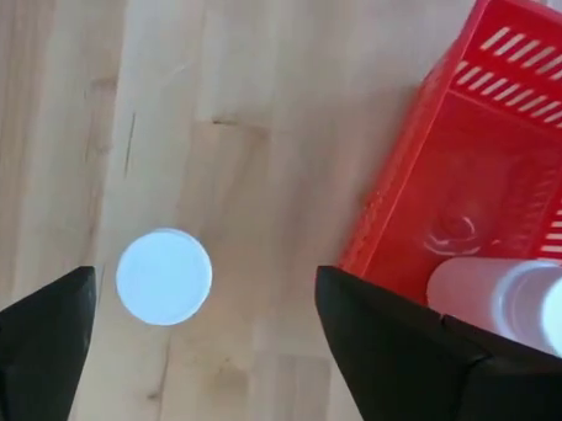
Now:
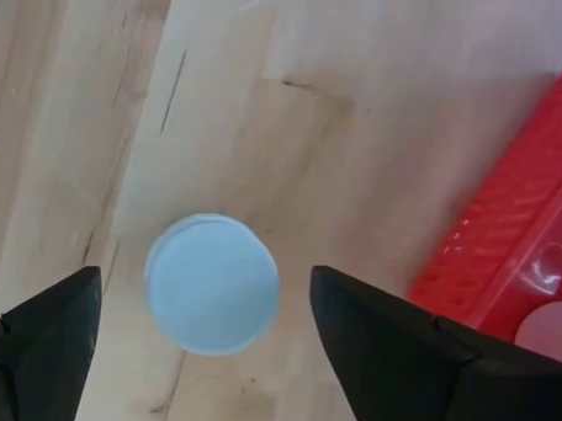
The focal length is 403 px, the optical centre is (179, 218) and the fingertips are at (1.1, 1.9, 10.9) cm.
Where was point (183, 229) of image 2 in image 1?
[139, 241]
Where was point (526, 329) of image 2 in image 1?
[432, 284]
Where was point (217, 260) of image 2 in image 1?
[165, 258]
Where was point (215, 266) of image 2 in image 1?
[165, 262]
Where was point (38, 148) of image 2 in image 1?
[32, 201]
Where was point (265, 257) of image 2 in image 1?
[202, 257]
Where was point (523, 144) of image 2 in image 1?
[403, 140]
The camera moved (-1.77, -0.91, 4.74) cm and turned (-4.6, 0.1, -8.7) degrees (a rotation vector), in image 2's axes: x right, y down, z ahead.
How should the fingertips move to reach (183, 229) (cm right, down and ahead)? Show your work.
Same point in image 1: (139, 241)
Lens distortion: small
Without the rotation = (139, 241) rotated by (4.6, -0.1, 8.7) degrees = (138, 202)
Shift in x = 138 - 183 = -45 px
Pixels from centre = 138 - 179 = -41 px
Depth = (focal length × move right - pixels from centre × move ahead) / shift = (403 × (-1.77) - (-41) × 4.74) / (-45) = (-713.31 - (-194.34)) / (-45) = -518.97 / (-45) = 11.5 cm
Right of the camera = (x - centre x) × depth / focal length = (183 - 179) × 11.5 / 403 = 0.1 cm
Down from the camera = (y - centre y) × depth / focal length = (229 - 218) × 11.5 / 403 = 0.3 cm
Offset = (right, down, depth) - fingertips = (0.1, 0.3, 11.5) - (1.1, 1.9, 10.9) = (-1.0, -1.6, 0.6) cm
Between the fingers? maybe
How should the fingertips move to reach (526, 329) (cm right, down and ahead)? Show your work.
Same point in image 1: (432, 284)
Lens distortion: small
Without the rotation = (432, 284) rotated by (4.6, -0.1, 8.7) degrees = (417, 288)
Shift in x = 417 - 526 = -109 px
Pixels from centre = 417 - 179 = 238 px
Depth = (focal length × move right - pixels from centre × move ahead) / shift = (403 × (-1.77) - 238 × 4.74) / (-109) = (-713.31 - 1128.12) / (-109) = -1841.43 / (-109) = 16.9 cm
Right of the camera ≈ 14.8 cm
Down from the camera ≈ 4.7 cm
Offset = (right, down, depth) - fingertips = (14.8, 4.7, 16.9) - (1.1, 1.9, 10.9) = (13.7, 2.8, 6.0) cm
Between the fingers? no
